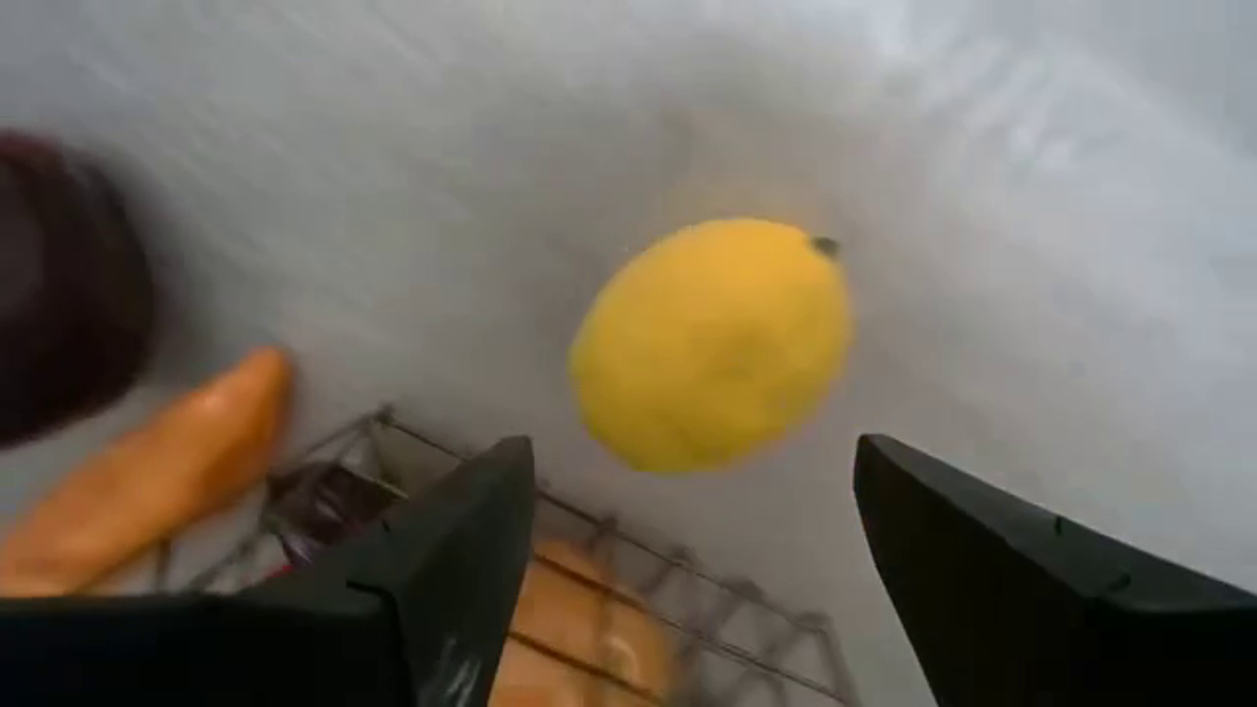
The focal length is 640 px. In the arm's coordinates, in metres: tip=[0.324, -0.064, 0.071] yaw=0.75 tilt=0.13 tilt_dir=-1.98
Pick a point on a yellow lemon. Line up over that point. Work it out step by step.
Yellow lemon: pixel (713, 336)
Spot straight below the gripper: (702, 387)
Error right in the picture ≈ 0.002 m
Error up in the picture ≈ 0.011 m
Picture right, in the arm's axes = (cos(yaw), sin(yaw)) = (cos(0.75), sin(0.75)) = (0.732, 0.682)
Picture up, in the arm's axes = (-sin(yaw), cos(yaw)) = (-0.682, 0.732)
Move = error right · picture right + error up · picture up = 0.002 · (0.732, 0.682) + 0.011 · (-0.682, 0.732) = (-0.006, 0.009) m
Goal = tip + move = (0.324, -0.064) + (-0.006, 0.009) = (0.318, -0.055) m
Length of the move = √((-0.006)² + 0.009²) = 0.011 m
Lined up before moving (within 0.02 m)? 0.011 < 0.02, so yes
